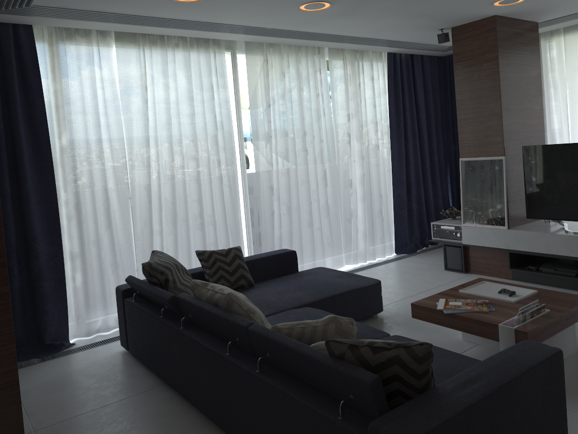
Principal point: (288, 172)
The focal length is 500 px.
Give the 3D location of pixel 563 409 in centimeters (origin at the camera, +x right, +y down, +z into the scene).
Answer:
(115, 100, 209)

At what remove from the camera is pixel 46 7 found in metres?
3.46

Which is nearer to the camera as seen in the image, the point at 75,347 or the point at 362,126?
the point at 75,347

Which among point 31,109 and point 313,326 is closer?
point 313,326

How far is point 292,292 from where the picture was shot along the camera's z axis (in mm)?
3874

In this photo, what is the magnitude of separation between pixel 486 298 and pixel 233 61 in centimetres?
327

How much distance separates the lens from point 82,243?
4115 millimetres

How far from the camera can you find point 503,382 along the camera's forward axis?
184 cm

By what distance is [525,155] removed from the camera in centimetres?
478

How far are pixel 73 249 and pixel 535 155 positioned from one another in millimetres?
4231

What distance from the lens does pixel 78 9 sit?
3571 millimetres

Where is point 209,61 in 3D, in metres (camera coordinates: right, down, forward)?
(-0.77, -1.07, 4.83)

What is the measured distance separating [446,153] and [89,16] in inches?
197

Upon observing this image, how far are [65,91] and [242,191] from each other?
6.36ft

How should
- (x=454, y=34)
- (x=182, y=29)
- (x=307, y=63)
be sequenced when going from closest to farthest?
(x=182, y=29) → (x=454, y=34) → (x=307, y=63)

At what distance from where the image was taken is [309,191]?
5.47 m

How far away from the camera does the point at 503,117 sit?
4787 mm

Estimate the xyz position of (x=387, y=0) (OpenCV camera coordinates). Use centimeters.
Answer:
(79, -137, 398)

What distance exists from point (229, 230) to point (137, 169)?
1.10 metres

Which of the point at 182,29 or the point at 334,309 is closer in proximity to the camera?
the point at 334,309

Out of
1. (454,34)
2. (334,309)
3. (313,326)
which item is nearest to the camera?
(313,326)

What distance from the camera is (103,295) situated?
4.23m

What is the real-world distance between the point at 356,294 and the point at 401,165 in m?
2.79
